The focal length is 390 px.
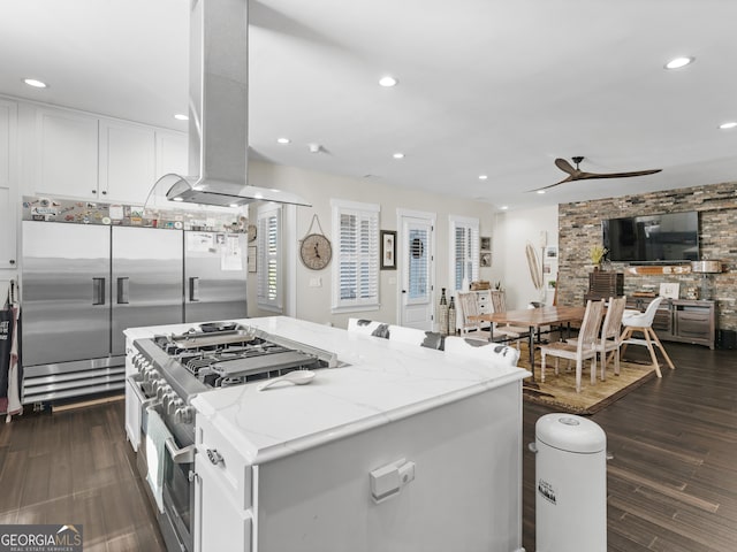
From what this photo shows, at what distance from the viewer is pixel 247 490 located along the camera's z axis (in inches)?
35.6

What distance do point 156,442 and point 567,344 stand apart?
4083mm

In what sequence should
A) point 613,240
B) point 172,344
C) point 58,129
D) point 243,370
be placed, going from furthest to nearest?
point 613,240 → point 58,129 → point 172,344 → point 243,370

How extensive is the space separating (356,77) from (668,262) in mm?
6484

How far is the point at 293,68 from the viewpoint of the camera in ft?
8.90

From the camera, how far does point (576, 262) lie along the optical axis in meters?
7.66

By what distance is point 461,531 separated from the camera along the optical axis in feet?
4.34

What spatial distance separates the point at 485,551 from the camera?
55.7 inches

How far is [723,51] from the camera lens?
2.45 m

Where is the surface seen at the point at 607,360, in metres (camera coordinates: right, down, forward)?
(3.00, 1.06, 4.92)

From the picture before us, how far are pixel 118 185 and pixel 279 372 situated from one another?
3061mm

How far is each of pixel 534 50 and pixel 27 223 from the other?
397 centimetres

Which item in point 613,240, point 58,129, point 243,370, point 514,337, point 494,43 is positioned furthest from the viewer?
point 613,240

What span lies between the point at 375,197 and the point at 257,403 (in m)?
5.28

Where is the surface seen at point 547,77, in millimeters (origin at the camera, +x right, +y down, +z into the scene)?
(1287, -1428, 2820)

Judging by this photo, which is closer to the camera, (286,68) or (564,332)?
(286,68)

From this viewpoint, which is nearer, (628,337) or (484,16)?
(484,16)

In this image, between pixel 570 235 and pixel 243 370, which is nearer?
pixel 243 370

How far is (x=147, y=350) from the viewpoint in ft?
6.29

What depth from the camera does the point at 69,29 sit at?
2.29 meters

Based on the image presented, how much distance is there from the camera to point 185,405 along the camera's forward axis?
4.11 ft

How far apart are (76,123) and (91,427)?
258cm

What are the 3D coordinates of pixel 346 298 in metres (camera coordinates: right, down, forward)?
(-0.33, 0.33, 5.73)
